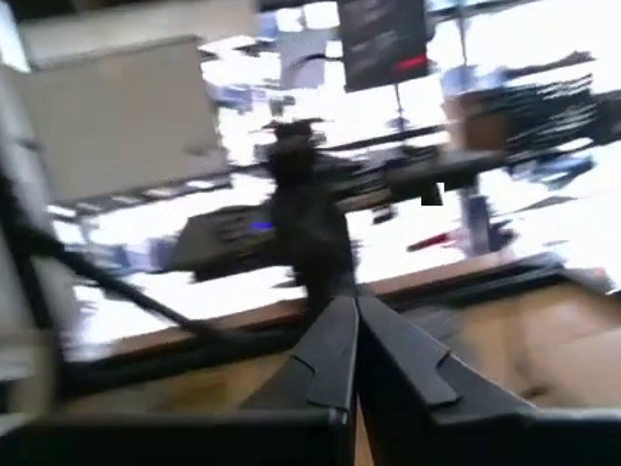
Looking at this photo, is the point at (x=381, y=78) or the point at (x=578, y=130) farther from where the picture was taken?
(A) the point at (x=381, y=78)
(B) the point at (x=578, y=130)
B
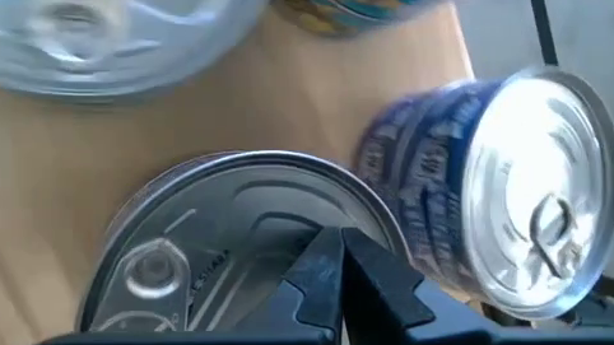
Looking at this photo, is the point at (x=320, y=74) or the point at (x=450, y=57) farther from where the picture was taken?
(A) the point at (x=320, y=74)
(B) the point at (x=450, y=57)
B
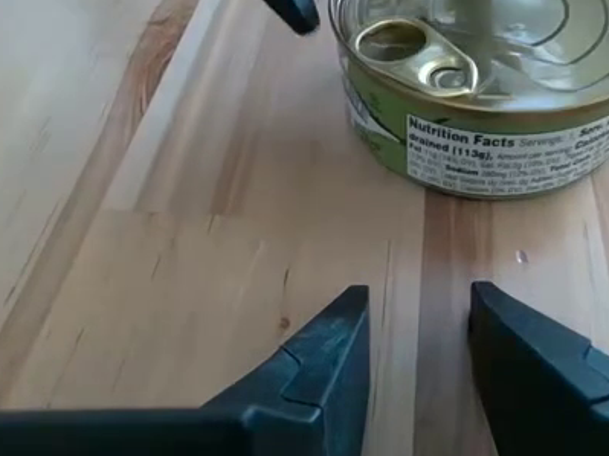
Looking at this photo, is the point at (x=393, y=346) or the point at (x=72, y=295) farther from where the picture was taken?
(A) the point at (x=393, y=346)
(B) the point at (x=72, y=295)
B
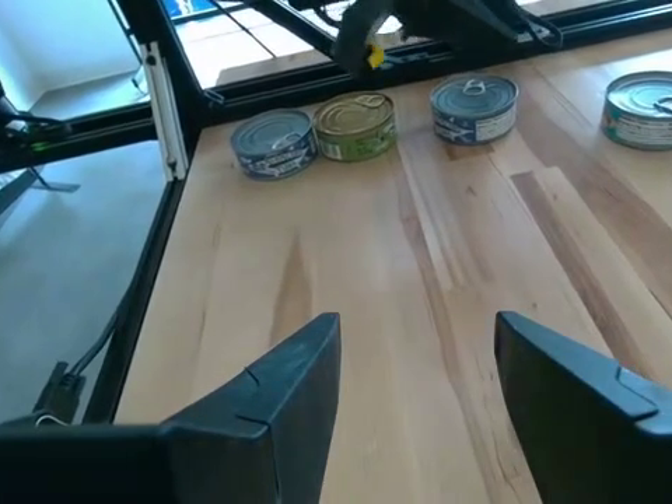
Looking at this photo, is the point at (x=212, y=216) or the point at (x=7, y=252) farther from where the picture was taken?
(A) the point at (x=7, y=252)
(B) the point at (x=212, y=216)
A
